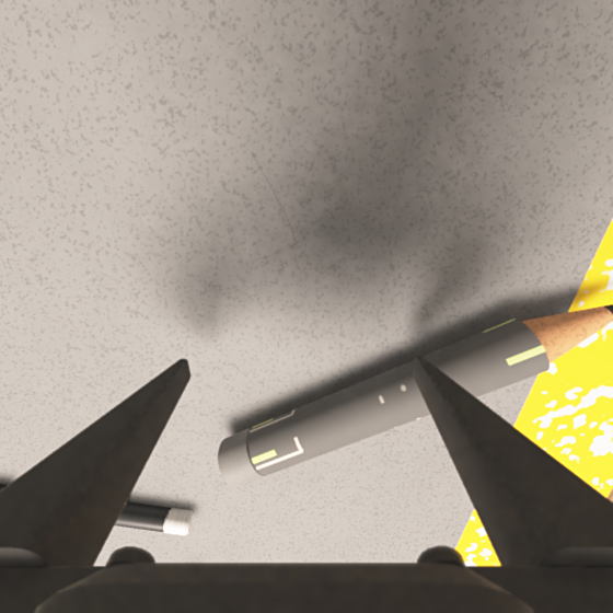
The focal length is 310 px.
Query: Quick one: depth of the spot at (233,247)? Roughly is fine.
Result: around 0.09 m
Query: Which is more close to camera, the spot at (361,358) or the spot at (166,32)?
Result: the spot at (166,32)
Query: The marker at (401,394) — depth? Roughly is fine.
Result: around 0.09 m
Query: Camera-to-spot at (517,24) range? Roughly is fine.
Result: around 0.07 m
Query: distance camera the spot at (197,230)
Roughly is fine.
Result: around 0.09 m
